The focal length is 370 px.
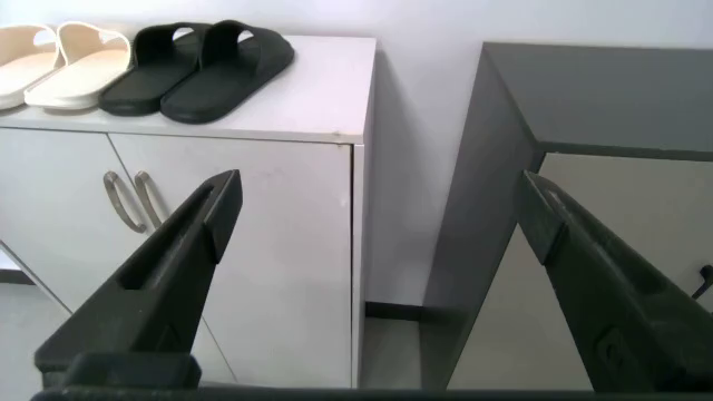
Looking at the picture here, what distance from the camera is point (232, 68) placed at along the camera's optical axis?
443 mm

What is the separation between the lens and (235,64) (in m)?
0.45

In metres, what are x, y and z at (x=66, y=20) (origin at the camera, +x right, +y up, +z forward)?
(-0.433, 0.268, 0.538)

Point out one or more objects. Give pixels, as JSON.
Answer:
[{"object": "dark bar", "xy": [333, 392]}]

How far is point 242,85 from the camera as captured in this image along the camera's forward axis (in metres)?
0.42

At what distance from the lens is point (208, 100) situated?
0.40m

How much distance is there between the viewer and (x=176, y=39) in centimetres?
49.1

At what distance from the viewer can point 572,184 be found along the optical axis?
1.272 ft

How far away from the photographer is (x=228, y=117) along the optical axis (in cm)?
40.3

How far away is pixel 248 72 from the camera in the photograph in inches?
17.20

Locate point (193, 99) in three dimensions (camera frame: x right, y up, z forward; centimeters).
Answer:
(-17.8, 11.0, 39.6)
